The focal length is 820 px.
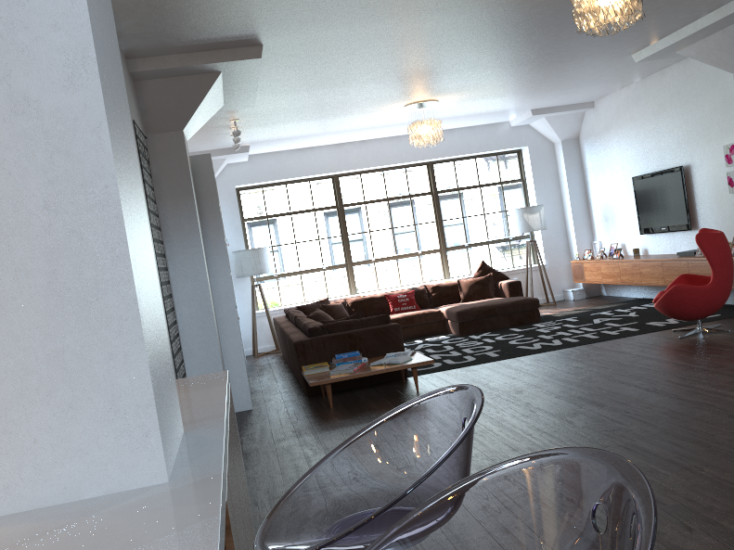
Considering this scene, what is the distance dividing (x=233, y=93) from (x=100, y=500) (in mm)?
6106

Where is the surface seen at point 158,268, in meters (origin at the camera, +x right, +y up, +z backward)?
(-1.49, 0.05, -5.95)

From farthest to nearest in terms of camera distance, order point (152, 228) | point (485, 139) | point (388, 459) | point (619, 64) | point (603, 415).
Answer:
point (485, 139) → point (619, 64) → point (152, 228) → point (603, 415) → point (388, 459)

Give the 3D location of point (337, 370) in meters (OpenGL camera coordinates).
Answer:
(-0.26, -0.84, -7.22)

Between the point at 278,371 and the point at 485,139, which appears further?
the point at 485,139

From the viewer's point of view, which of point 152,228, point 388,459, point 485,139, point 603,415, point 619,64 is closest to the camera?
point 388,459

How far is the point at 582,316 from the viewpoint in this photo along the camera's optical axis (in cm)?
1067

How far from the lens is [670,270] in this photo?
10010 millimetres

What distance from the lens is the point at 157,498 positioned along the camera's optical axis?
179 centimetres

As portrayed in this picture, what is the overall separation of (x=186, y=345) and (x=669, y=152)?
267 inches

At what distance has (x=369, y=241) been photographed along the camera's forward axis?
519 inches

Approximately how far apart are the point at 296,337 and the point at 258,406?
830mm

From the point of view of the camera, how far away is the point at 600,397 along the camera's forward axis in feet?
19.3

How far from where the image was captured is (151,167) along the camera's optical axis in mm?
6936

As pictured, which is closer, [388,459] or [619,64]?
[388,459]

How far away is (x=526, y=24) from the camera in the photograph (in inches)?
273

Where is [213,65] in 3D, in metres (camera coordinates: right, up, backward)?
(-1.18, 1.62, -6.42)

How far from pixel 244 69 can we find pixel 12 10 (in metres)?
4.95

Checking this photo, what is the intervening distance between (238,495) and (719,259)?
20.9 ft

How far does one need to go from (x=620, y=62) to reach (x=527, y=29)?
2.76 m

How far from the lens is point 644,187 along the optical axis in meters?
11.1

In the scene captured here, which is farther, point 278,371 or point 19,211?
point 278,371

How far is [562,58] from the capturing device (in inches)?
341
